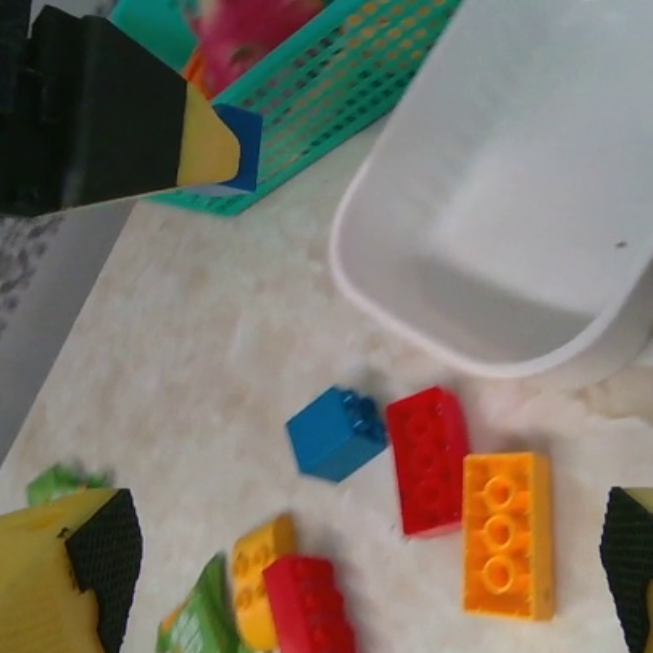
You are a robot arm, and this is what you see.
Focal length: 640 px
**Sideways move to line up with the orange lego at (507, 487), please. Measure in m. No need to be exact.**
right by 0.06 m

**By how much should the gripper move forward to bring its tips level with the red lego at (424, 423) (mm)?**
178 mm

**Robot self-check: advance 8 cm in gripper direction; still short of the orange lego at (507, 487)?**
yep

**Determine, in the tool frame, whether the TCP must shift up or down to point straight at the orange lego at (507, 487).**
down

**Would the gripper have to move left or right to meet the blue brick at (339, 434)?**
left

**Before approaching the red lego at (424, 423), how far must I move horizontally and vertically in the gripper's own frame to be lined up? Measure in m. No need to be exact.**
right by 0.03 m / down by 0.12 m

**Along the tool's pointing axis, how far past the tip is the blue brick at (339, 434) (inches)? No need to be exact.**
7 in

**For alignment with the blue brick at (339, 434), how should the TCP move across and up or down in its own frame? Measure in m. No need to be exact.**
left by 0.02 m / down by 0.14 m

